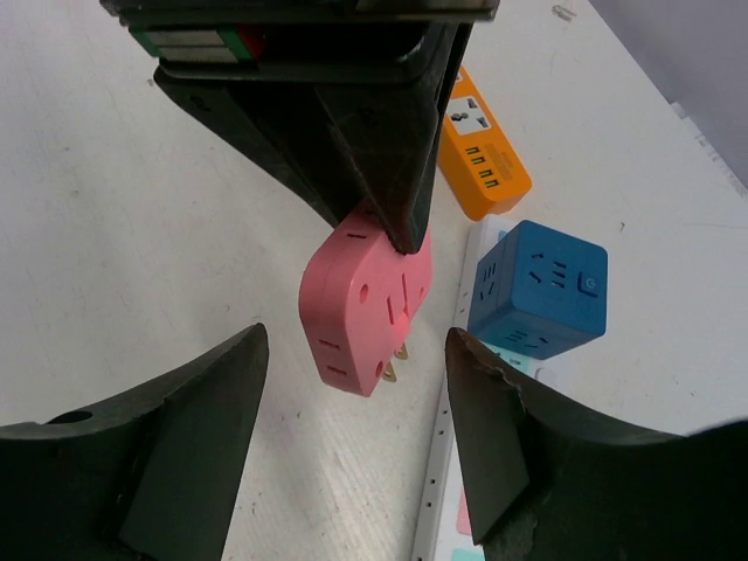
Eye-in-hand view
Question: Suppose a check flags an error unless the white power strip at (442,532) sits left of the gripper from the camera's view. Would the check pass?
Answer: No

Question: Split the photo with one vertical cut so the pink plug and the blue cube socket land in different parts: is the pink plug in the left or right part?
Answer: Left

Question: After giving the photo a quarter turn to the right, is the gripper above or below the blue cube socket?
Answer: Above

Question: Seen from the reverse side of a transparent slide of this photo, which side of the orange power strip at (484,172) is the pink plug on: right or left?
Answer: Right

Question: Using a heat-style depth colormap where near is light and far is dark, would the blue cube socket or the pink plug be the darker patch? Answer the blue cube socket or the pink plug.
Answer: The blue cube socket

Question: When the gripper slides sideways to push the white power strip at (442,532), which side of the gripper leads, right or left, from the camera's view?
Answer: Right

